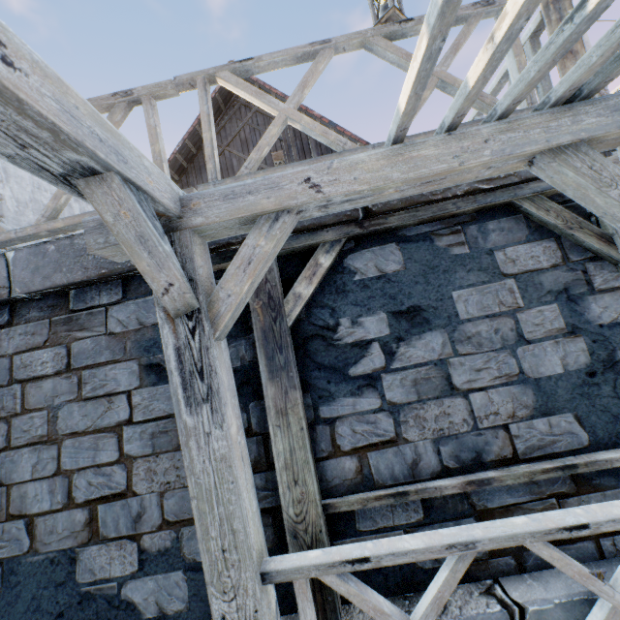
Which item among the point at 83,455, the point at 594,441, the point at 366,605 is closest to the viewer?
the point at 366,605

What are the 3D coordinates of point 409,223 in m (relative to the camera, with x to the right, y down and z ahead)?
(0.79, -0.69, 2.46)

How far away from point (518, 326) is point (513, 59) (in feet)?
6.93

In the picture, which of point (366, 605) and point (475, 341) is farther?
point (475, 341)

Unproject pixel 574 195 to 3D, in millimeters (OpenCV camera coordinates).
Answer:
(1477, -640, 1728)

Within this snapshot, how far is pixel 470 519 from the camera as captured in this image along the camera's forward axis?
80.4 inches

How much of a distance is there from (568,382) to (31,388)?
409 centimetres

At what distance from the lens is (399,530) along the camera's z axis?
207cm

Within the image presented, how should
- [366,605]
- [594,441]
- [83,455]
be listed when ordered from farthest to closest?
[83,455], [594,441], [366,605]

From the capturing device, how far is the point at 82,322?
8.55ft

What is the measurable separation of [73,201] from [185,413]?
7006 millimetres

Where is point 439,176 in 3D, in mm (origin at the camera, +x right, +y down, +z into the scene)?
(703, -724, 1686)

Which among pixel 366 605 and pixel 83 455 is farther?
pixel 83 455

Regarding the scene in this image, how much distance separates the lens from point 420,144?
1633 millimetres

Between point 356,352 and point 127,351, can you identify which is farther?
point 127,351

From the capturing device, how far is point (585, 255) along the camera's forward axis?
236cm

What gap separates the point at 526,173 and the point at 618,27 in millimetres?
1194

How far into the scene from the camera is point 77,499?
2293mm

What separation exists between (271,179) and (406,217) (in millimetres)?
1231

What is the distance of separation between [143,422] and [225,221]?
1722 mm

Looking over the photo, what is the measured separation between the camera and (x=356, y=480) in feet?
7.07

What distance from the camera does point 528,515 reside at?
64.2 inches

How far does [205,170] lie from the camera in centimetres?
859
